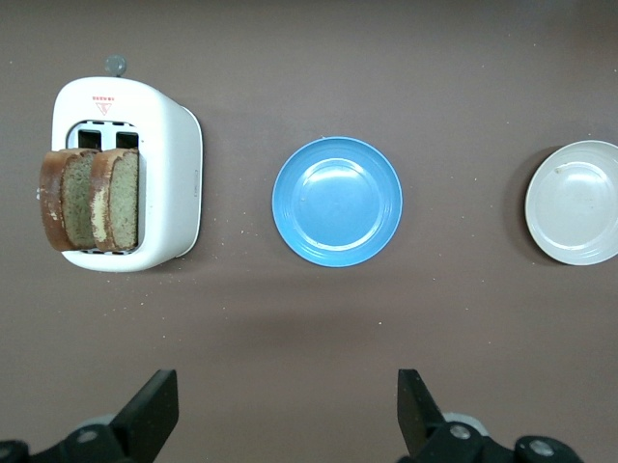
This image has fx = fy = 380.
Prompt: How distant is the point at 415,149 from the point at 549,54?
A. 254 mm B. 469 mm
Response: A. 254 mm

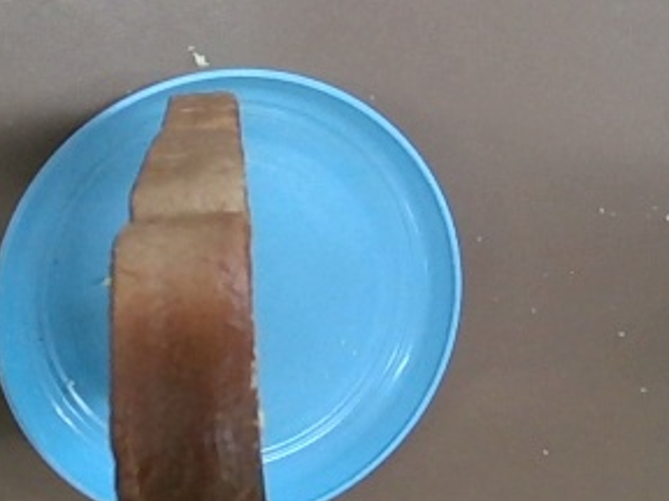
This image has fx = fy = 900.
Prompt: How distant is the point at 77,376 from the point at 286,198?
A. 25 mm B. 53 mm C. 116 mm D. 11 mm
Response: C. 116 mm

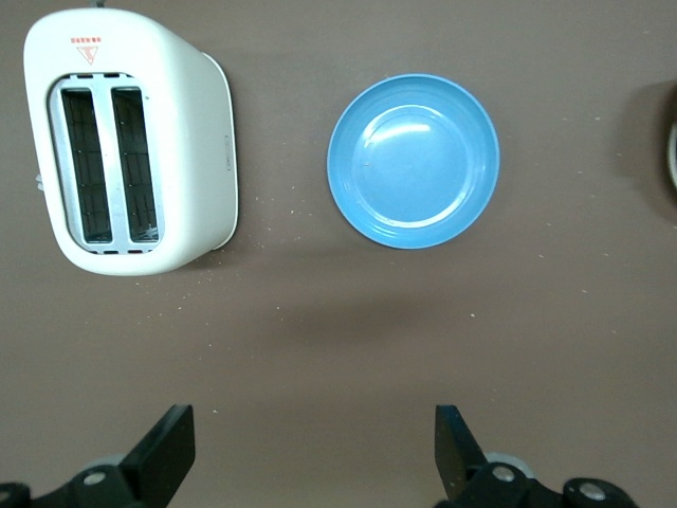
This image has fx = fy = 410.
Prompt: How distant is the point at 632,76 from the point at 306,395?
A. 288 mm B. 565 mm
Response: B. 565 mm

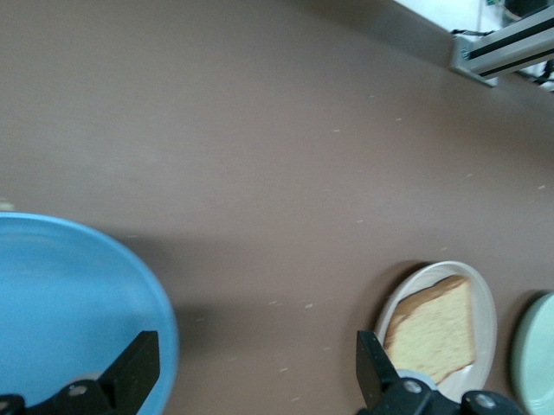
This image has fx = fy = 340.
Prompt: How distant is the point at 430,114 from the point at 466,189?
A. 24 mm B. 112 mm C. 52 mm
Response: B. 112 mm

